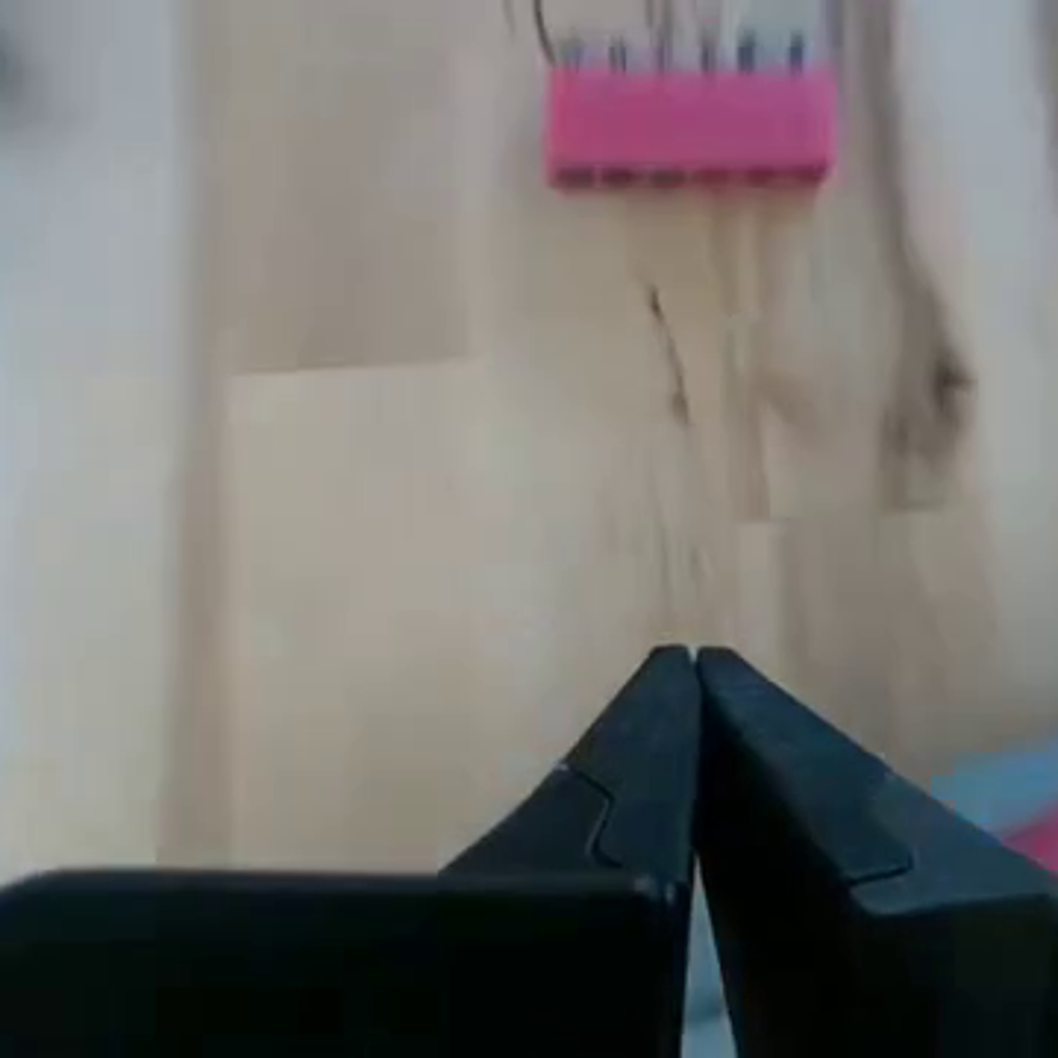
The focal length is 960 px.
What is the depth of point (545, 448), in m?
0.161
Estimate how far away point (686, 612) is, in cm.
15.7
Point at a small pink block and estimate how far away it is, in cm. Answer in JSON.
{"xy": [648, 127], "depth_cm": 16.2}
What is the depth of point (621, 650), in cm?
15.7
